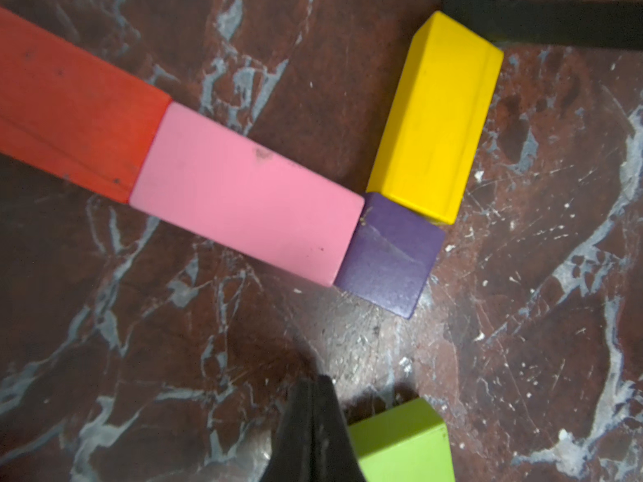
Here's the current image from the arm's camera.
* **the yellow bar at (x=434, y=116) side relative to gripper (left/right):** Right.
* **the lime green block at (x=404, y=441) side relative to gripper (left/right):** Right.
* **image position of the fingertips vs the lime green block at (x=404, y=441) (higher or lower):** Higher.
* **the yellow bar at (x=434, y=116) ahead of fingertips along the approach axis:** 4 centimetres.
